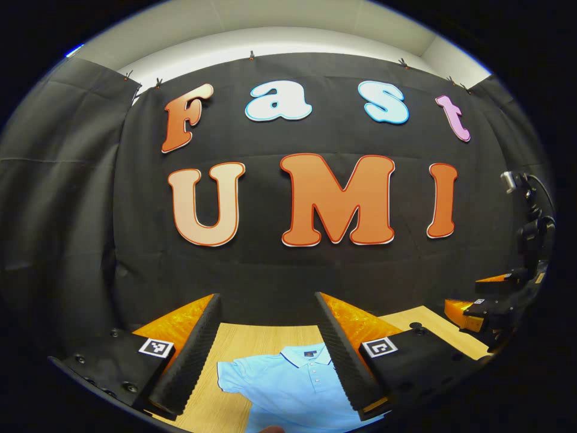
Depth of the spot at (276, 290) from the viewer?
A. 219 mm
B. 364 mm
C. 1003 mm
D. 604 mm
D
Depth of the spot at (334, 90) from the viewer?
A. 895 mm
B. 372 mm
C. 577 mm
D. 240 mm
C
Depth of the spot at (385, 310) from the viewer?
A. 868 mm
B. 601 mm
B
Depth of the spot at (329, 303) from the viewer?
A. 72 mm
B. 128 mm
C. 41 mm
B
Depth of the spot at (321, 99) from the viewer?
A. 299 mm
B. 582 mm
B
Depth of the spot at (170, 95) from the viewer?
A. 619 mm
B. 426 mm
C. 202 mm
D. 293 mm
A
